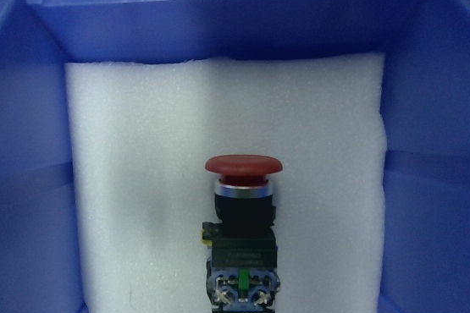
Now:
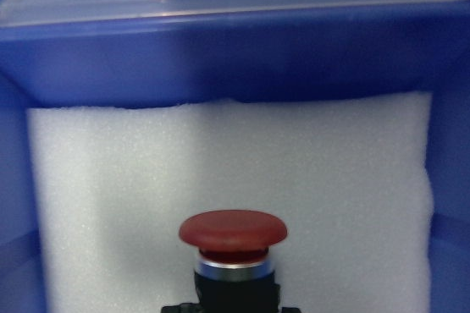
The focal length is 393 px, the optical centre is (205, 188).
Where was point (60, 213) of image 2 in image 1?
[90, 148]
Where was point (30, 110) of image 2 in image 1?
[67, 64]
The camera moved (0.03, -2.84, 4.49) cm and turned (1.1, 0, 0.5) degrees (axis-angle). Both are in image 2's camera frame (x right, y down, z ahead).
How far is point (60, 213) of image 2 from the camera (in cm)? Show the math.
In image 1: (90, 148)
Lens distortion: small
Corrected for the turn = (90, 148) rotated by (-1.1, 0, -0.5) degrees = (90, 157)
Parallax in y = 157 - 213 = -56 px
Pixels from centre = 157 - 188 = -31 px
Depth = (focal length * move down - pixels from centre * move ahead) / parallax = (393 * (-2.84) - (-31) * 4.49) / (-56) = (-1116.12 - (-139.19)) / (-56) = -976.93 / (-56) = 17.4 cm
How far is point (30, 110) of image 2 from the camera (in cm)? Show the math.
In image 1: (67, 64)
Lens distortion: small
Corrected for the turn = (67, 64) rotated by (-1.1, 0, -0.5) degrees = (67, 73)
Parallax in x = 67 - 30 = 37 px
Pixels from centre = 67 - 205 = -138 px
Depth = (focal length * move right - pixels from centre * move ahead) / parallax = (393 * 0.03 - (-138) * 4.49) / 37 = (11.79 - (-619.62)) / 37 = 631.41 / 37 = 17.1 cm
